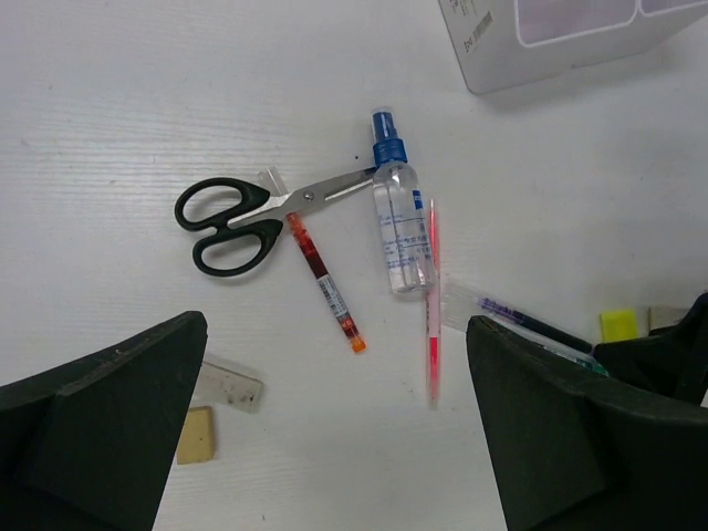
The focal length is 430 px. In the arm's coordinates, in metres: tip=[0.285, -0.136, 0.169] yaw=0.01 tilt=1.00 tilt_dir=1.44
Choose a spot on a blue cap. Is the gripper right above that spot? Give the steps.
Blue cap: at (389, 149)
Where the gripper would land: (293, 318)
Error right in the image ≈ 0.063 m
Error up in the image ≈ 0.116 m
Image right, in the arm's axes = (cos(yaw), sin(yaw)) = (cos(0.01), sin(0.01)) = (1.000, 0.010)
Image up, in the arm's axes = (-sin(yaw), cos(yaw)) = (-0.010, 1.000)
Move = error right · image right + error up · image up = 0.063 · (1.000, 0.010) + 0.116 · (-0.010, 1.000) = (0.062, 0.117) m
New position = tip + move = (0.285, -0.136) + (0.062, 0.117) = (0.347, -0.019) m
Distance to move = √(0.062² + 0.117²) = 0.132 m
Lined up (within 0.02 m)? 0.132 ≥ 0.02, so no
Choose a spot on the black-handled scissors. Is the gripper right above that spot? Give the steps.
Black-handled scissors: at (259, 215)
Where the gripper would land: (293, 318)
Error right in the image ≈ -0.024 m
Error up in the image ≈ 0.069 m
Image right, in the arm's axes = (cos(yaw), sin(yaw)) = (cos(0.01), sin(0.01)) = (1.000, 0.010)
Image up, in the arm's axes = (-sin(yaw), cos(yaw)) = (-0.010, 1.000)
Move = error right · image right + error up · image up = -0.024 · (1.000, 0.010) + 0.069 · (-0.010, 1.000) = (-0.025, 0.069) m
New position = tip + move = (0.285, -0.136) + (-0.025, 0.069) = (0.260, -0.067) m
Distance to move = √((-0.025)² + 0.069²) = 0.073 m
Lined up (within 0.02 m)? 0.073 ≥ 0.02, so no
